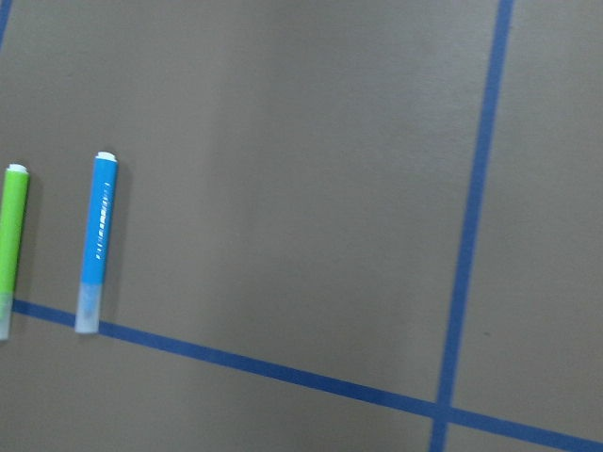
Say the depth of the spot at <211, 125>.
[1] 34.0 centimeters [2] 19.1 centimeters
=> [1] 34.0 centimeters
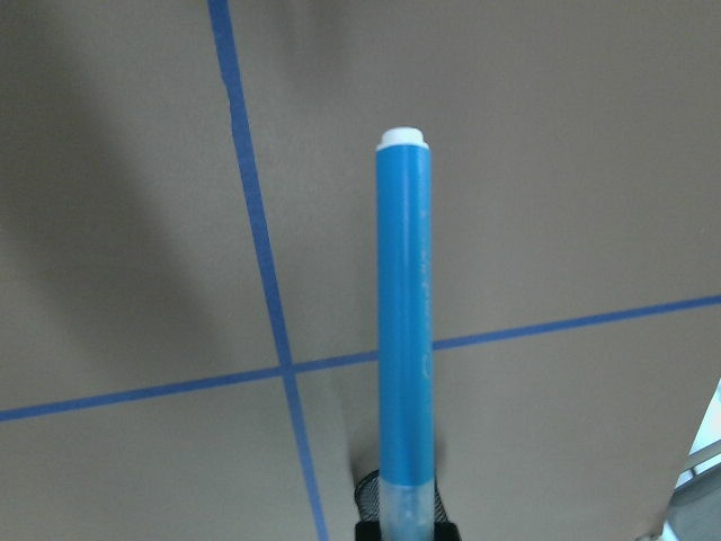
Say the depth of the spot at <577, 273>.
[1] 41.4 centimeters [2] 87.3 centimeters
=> [1] 41.4 centimeters
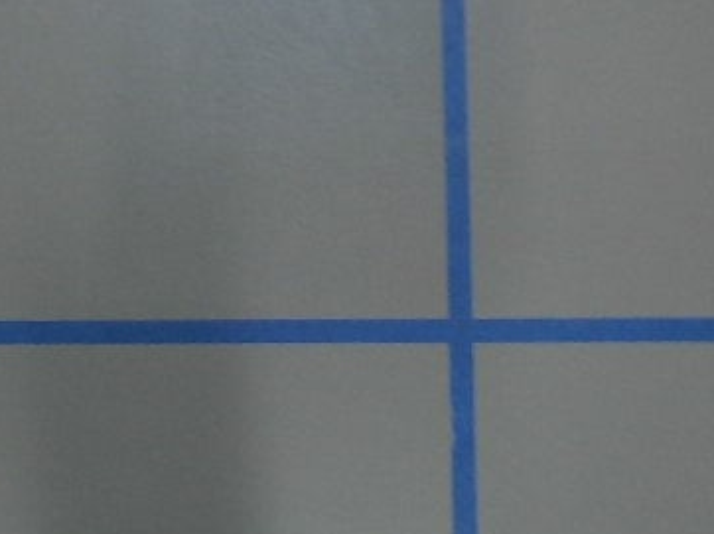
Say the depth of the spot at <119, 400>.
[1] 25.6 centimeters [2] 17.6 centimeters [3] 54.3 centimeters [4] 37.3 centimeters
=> [4] 37.3 centimeters
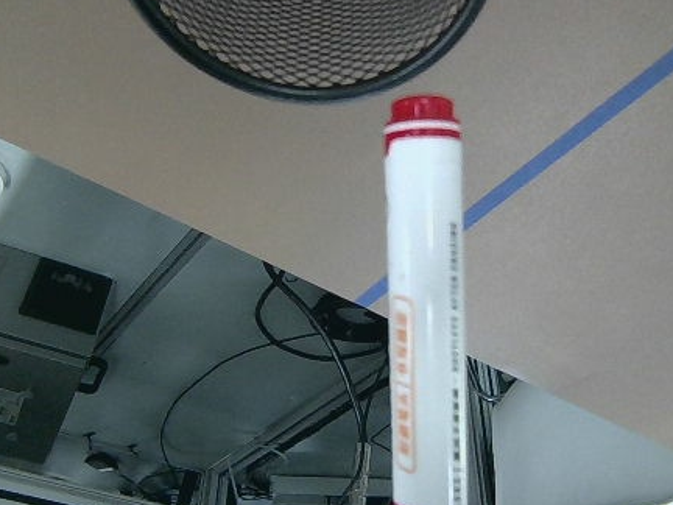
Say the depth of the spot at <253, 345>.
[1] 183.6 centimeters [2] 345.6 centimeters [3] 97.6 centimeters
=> [1] 183.6 centimeters
